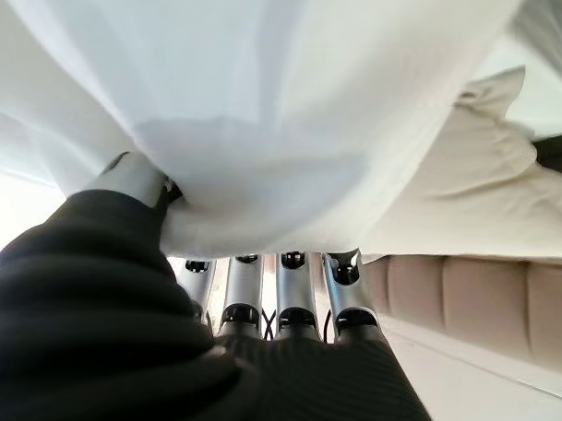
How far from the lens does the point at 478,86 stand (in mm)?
410

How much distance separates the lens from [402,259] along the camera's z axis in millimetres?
834

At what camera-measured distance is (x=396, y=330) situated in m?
0.839

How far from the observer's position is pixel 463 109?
17.73 inches
